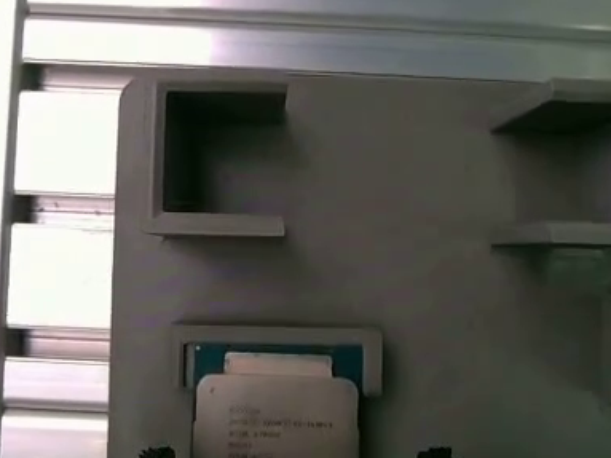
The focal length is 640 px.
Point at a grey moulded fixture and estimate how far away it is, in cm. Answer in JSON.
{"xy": [595, 149], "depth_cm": 17.3}
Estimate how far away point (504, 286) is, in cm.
18.2
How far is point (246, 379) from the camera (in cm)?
16.6
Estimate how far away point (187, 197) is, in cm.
17.1
